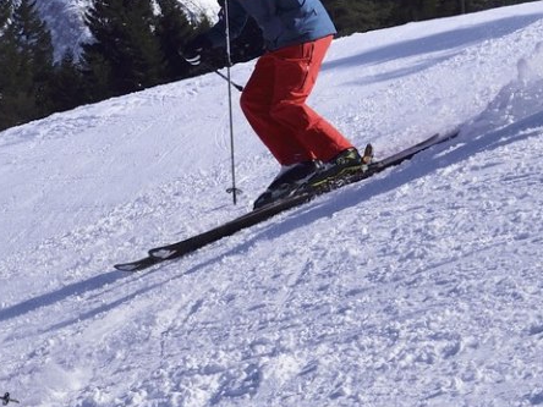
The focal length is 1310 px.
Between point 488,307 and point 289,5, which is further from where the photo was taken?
point 289,5

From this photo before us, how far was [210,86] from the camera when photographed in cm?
1825

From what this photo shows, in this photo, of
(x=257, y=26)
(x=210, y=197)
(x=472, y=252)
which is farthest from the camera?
(x=210, y=197)

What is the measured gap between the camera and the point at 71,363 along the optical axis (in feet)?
23.1

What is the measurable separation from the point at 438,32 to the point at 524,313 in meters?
14.9

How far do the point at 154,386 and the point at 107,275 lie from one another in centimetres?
316

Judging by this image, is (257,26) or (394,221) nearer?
(394,221)

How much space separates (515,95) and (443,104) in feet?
6.83

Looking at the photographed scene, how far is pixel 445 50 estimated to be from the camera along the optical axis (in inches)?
688

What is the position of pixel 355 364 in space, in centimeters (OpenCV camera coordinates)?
(33, 67, 556)

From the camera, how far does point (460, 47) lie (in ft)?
58.2

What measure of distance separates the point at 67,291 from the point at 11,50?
1659 inches

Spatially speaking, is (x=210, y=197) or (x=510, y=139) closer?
(x=510, y=139)

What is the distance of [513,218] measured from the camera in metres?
7.10

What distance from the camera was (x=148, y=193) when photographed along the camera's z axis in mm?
12220

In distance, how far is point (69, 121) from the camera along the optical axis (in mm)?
18475

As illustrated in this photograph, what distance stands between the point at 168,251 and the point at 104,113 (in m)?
9.67

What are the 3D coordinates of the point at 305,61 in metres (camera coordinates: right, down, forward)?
(0.21, -0.97, 9.17)

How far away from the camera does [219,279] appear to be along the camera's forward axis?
7881 millimetres

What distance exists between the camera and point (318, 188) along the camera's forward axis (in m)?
9.37

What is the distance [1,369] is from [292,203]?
8.79 ft

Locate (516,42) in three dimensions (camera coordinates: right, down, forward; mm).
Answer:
(2543, -1718, 14617)

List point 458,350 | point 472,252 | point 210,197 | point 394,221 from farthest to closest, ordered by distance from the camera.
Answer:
point 210,197, point 394,221, point 472,252, point 458,350
